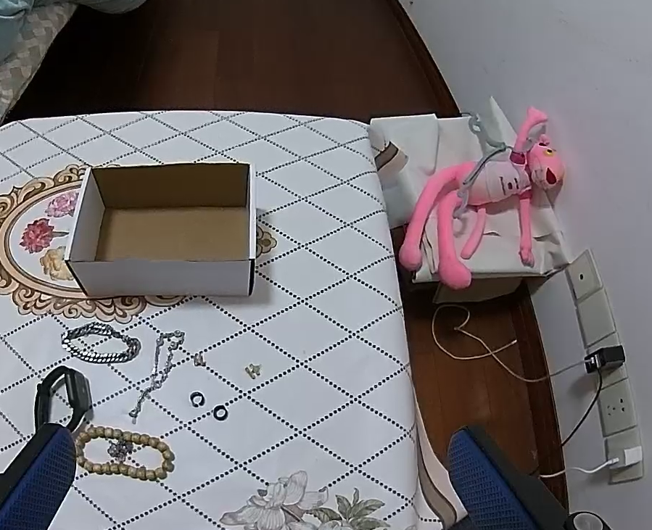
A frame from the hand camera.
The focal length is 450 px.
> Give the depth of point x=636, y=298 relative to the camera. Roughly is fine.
around 65 cm
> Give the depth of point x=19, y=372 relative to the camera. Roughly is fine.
around 36 cm
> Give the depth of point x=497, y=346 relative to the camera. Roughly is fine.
around 99 cm
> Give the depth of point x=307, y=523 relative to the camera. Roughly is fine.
around 35 cm
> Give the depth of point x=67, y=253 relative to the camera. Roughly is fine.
around 37 cm
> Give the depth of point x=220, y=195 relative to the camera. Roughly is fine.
around 49 cm
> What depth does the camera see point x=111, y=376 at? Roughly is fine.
around 39 cm
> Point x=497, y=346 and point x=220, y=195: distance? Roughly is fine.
around 77 cm
